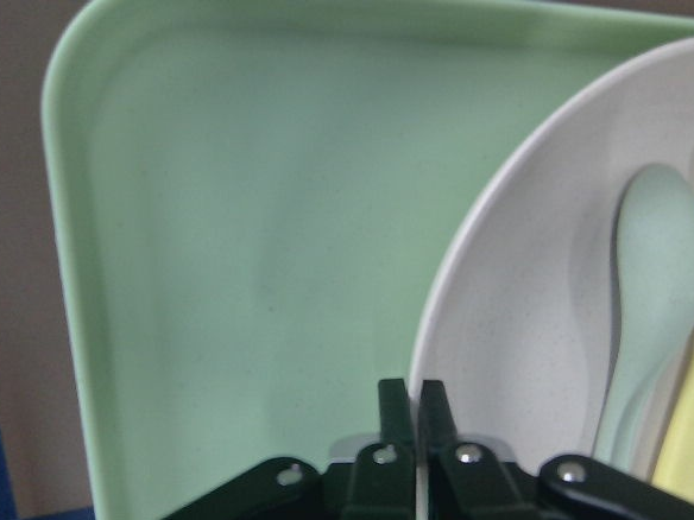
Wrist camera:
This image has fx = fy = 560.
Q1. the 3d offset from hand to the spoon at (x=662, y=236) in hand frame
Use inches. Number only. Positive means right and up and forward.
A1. (3.3, 1.9, 1.4)

